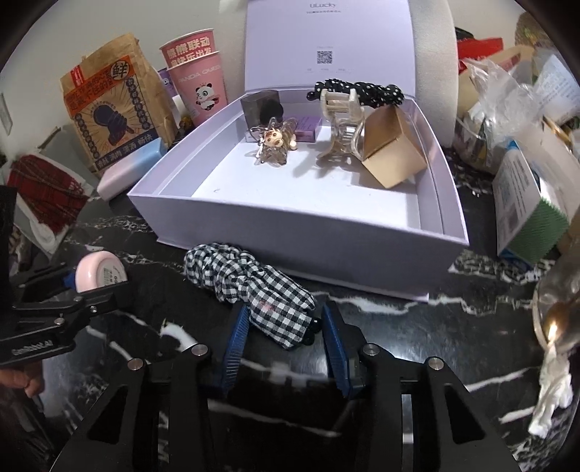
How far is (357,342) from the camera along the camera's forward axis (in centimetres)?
8.4

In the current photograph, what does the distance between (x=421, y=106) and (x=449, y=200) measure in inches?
7.29

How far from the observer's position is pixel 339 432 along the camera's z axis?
0.086m

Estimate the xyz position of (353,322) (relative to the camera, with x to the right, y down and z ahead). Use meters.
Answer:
(0.040, 0.044, 0.123)

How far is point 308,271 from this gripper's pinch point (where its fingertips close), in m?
0.027

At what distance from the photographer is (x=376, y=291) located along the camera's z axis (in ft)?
0.425

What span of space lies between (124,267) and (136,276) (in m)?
0.026

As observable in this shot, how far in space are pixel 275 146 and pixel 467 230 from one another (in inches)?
7.76

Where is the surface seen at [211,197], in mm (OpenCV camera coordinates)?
(-73, -49, 206)

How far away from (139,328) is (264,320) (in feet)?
0.353

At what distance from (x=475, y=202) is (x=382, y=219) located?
0.119 meters

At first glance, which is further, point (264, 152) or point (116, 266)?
point (264, 152)

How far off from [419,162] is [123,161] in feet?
1.275

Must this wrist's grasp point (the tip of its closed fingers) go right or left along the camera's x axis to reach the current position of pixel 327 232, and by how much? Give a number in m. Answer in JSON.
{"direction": "right", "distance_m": 0.019}

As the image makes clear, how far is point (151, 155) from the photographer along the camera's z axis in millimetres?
249

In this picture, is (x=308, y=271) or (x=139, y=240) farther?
(x=139, y=240)

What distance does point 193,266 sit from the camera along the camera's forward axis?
0.455 ft

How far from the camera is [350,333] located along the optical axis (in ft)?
0.297

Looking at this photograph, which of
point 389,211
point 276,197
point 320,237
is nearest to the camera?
point 320,237

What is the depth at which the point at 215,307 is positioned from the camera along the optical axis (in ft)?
0.465

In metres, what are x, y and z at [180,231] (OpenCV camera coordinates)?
(-0.079, -0.013, 0.154)

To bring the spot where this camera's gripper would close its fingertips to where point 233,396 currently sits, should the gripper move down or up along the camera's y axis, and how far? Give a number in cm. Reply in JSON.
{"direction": "down", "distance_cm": 4.9}

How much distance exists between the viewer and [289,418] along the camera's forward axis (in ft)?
0.313

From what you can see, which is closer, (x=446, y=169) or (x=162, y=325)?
(x=446, y=169)

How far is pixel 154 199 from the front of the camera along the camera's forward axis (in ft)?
0.432

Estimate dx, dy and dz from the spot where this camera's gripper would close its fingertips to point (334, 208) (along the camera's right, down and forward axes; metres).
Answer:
(0.037, -0.068, 0.045)

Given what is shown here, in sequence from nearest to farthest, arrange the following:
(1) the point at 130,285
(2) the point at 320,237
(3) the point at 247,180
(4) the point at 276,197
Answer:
1. (2) the point at 320,237
2. (1) the point at 130,285
3. (4) the point at 276,197
4. (3) the point at 247,180
